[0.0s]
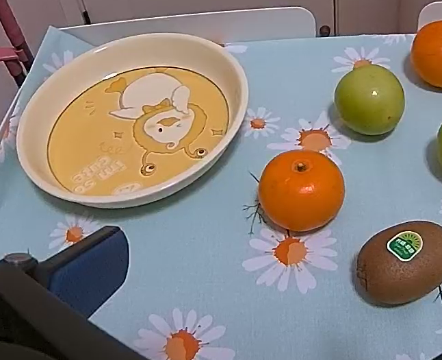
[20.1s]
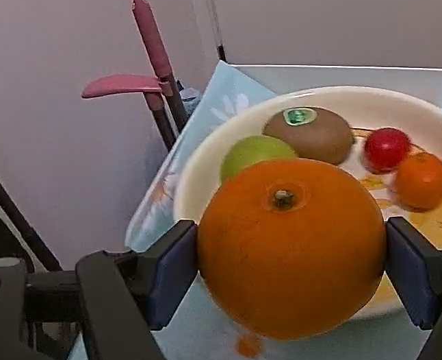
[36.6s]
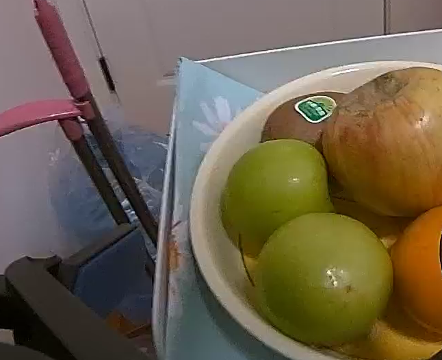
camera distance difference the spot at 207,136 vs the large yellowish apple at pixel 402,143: 9 cm.
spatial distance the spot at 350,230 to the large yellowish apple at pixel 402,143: 4 cm.
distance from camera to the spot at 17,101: 99 cm.
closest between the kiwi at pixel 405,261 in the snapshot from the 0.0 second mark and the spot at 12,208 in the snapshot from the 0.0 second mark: The kiwi at pixel 405,261 in the snapshot from the 0.0 second mark.
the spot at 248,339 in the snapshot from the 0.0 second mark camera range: 31 cm.
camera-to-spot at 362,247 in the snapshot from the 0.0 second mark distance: 31 cm.
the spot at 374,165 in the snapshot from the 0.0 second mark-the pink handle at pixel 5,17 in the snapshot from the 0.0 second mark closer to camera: The spot at 374,165 in the snapshot from the 0.0 second mark.
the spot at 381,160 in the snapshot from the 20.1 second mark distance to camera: 33 cm.
